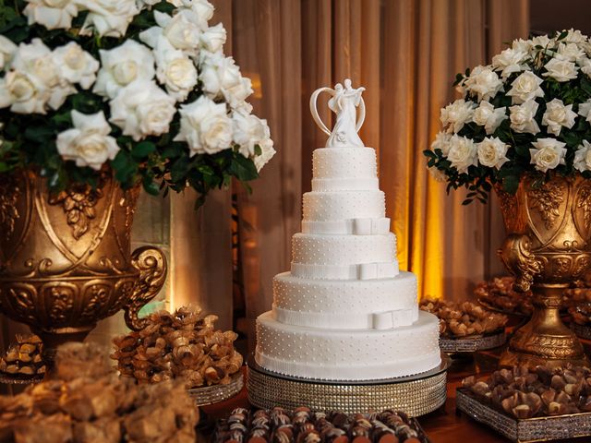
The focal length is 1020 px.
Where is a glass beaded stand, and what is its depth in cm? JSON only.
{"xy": [348, 392], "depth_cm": 220.9}
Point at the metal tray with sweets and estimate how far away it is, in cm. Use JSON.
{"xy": [473, 342], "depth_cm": 273.2}
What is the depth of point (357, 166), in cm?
245.8
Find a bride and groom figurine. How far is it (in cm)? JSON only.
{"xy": [343, 114], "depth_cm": 250.0}
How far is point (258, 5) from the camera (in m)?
3.068
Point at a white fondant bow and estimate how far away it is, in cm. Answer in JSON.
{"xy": [378, 270], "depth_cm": 237.7}
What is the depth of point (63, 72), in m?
1.811
